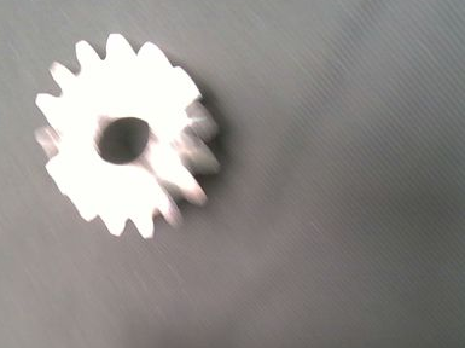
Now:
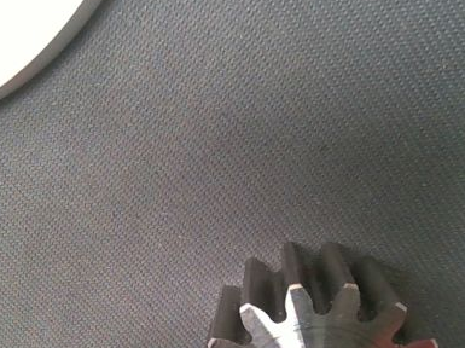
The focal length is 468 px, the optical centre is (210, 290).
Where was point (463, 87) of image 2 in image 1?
out of view
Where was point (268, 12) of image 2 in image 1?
out of view
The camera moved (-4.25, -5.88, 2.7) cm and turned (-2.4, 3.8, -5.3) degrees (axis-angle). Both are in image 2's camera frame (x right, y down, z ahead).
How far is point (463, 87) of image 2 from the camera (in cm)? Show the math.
In image 1: out of view, so can't triangulate
Depth ≈ 8.0 cm
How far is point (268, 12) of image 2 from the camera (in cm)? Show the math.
In image 1: out of view, so can't triangulate
Depth ≈ 8.0 cm
